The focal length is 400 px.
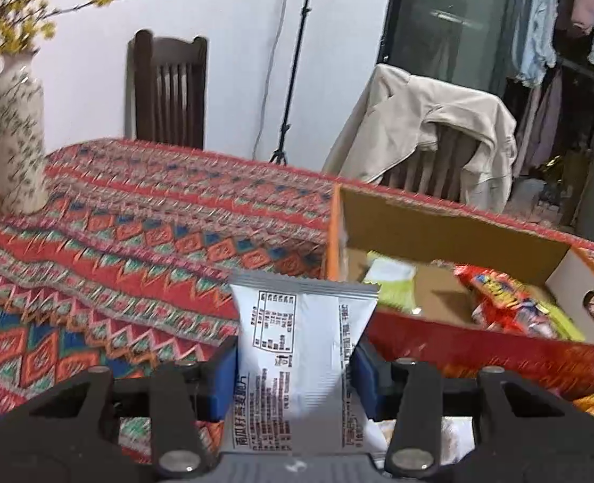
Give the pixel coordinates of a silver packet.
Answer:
(301,361)

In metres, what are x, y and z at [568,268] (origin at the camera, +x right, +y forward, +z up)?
(0.347, 0.422, -0.033)

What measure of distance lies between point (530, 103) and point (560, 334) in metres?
3.129

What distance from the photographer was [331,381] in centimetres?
12.9

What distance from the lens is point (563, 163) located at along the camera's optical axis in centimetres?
329.2

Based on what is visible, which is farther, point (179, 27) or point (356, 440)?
point (179, 27)

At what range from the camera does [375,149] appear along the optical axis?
3.811 ft

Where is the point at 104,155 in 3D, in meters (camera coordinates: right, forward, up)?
(-0.331, 0.620, 0.149)

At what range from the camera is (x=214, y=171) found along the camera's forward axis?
2.059 feet

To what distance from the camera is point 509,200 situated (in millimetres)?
3393

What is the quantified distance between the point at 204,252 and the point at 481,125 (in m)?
1.042

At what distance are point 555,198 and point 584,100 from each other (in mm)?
1047

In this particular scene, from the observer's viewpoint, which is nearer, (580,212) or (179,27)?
(179,27)

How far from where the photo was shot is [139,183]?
53.9 cm

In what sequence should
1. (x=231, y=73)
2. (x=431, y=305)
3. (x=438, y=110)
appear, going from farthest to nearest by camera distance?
(x=231, y=73)
(x=438, y=110)
(x=431, y=305)

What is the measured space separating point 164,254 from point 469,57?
2043mm

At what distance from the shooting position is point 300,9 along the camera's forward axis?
158.0 centimetres

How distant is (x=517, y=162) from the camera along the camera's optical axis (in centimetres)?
289.7
